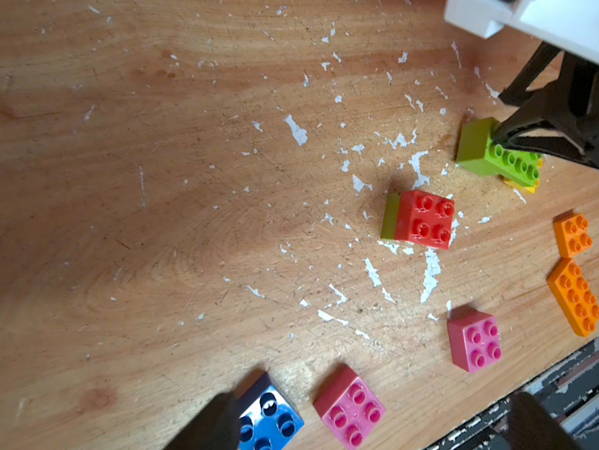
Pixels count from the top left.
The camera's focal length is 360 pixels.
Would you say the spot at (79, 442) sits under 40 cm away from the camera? yes
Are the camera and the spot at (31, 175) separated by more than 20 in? no
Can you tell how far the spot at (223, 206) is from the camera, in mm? 228 mm
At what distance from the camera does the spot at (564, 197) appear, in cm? 30 cm
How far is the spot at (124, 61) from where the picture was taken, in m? 0.22 m
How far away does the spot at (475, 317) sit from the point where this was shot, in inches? 10 in
